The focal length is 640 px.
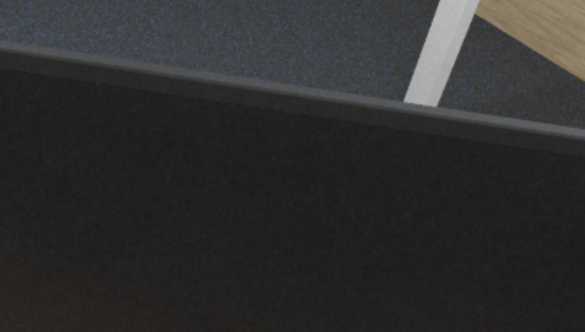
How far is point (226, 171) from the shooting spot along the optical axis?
0.286m

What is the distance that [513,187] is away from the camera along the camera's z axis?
29.2 cm

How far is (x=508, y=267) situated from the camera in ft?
1.055

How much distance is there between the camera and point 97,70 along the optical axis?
0.837 ft

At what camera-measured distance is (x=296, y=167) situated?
0.934 ft

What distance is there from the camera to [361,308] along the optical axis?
0.341m

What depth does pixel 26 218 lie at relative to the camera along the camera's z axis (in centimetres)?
30.3
